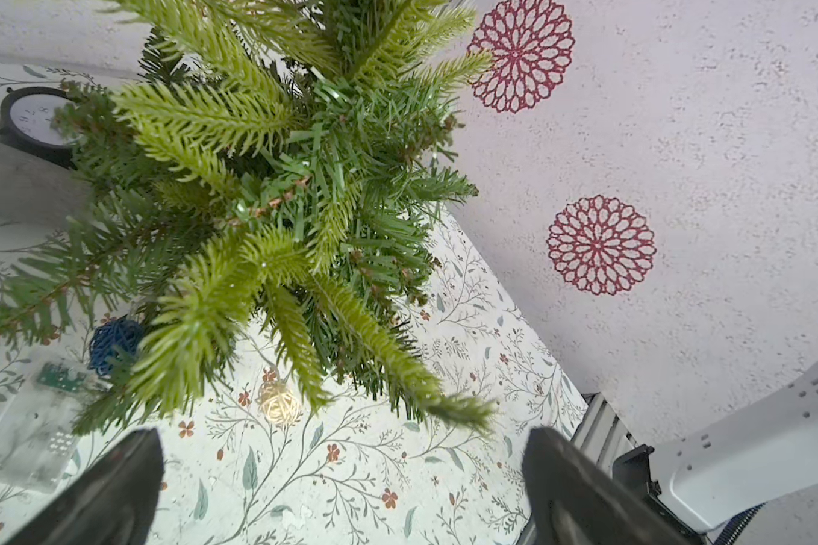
Along the approach vector, what's the offset from the TCP to the tree?
A: 0.085 m
B: 0.040 m
A
Does the end effector need a leftward or rightward shift to align with the tree?
A: right
B: left
B
